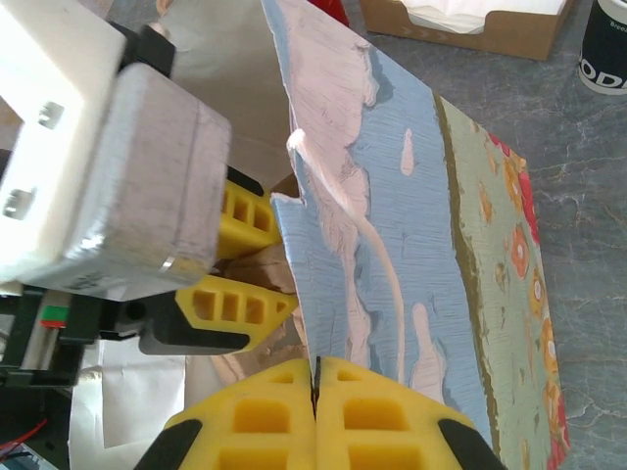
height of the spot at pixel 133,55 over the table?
Its height is 32.6 cm.
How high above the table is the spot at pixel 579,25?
Its height is 0.0 cm.
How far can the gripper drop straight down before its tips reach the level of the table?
I'd estimate 27.9 cm.
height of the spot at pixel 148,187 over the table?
It's 32.4 cm up.
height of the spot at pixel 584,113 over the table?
It's 0.0 cm up.
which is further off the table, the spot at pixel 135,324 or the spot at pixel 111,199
The spot at pixel 111,199 is higher.
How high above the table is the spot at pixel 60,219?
Its height is 33.0 cm.
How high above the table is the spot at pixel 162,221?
Its height is 32.1 cm.
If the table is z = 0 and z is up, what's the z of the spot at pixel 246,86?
It's 24.0 cm up.
